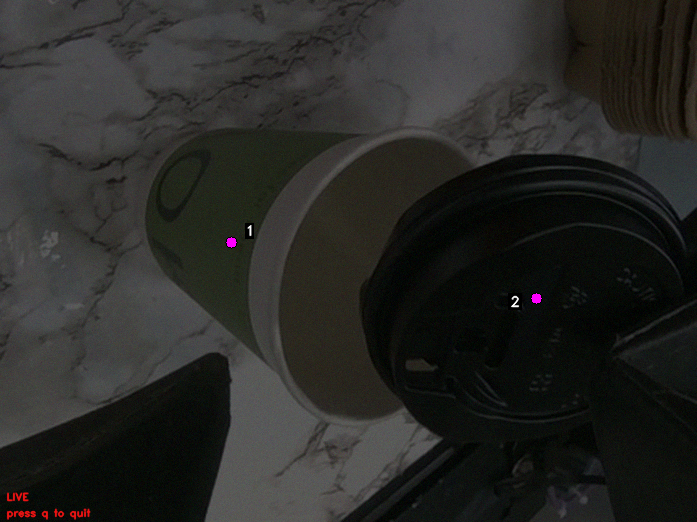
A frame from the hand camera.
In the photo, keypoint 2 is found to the right of the gripper.
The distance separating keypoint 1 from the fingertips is 0.062 m.
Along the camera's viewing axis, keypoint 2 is 0.146 m out.
